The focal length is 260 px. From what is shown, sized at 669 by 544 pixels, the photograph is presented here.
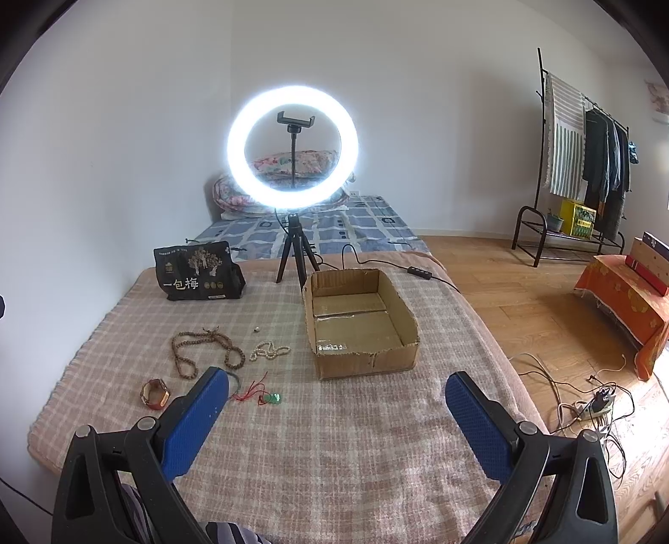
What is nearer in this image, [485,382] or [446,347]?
[485,382]

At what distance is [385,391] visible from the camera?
366mm

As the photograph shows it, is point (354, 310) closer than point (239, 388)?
No

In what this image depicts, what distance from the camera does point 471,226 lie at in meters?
1.930

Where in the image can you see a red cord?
(253, 391)

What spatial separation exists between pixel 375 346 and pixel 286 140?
5.236 feet

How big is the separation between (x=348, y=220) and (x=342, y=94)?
1014 millimetres

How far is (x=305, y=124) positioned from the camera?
0.444 metres

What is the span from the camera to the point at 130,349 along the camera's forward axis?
1.419ft

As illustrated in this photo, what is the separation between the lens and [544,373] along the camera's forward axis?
69.5 cm

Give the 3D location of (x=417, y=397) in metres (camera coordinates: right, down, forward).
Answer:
(0.127, 0.188, 0.350)

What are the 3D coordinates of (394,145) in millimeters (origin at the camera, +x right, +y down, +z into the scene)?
(419, -904, 1667)

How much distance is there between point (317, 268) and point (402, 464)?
0.520 metres

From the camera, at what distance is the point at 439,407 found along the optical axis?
32.5 centimetres

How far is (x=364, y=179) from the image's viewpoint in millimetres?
1785

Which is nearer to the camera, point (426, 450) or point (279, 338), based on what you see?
point (426, 450)

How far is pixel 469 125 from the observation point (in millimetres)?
1551

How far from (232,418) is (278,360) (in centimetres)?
13.7
